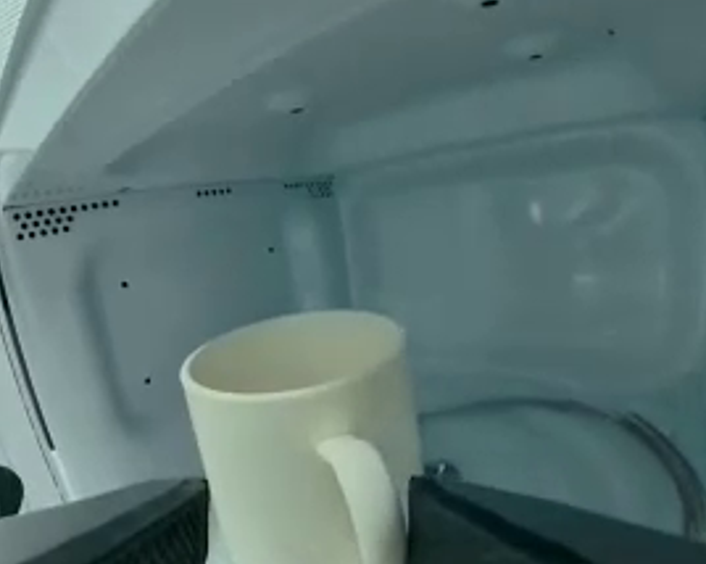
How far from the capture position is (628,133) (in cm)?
21.6

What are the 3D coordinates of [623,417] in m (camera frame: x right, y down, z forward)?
(0.162, 0.080, 0.210)

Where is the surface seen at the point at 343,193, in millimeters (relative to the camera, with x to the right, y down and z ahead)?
(-8, -79, 349)

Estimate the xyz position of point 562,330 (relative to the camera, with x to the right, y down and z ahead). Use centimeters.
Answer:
(14.9, 3.4, 26.8)

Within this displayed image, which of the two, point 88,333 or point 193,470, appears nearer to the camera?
point 88,333

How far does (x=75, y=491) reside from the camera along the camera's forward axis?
174 millimetres

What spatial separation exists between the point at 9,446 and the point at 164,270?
13.9 cm

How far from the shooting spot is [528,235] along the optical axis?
27.5 cm

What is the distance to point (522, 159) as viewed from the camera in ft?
0.877

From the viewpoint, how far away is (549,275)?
269 mm

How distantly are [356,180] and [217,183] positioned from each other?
131 mm

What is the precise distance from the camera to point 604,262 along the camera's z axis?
24.2 cm

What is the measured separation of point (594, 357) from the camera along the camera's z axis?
253 millimetres

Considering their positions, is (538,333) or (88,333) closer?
(88,333)

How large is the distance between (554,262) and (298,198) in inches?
7.93

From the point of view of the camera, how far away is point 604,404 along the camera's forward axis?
22.8 cm

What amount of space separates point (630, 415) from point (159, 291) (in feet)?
0.997

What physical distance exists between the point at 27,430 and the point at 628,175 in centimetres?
37.4

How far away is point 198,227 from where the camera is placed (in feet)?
0.832

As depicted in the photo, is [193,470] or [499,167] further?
[499,167]

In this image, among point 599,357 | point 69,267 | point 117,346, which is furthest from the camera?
point 599,357

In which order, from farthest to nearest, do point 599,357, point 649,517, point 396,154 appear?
point 396,154 > point 599,357 > point 649,517

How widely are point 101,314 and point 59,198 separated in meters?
0.071
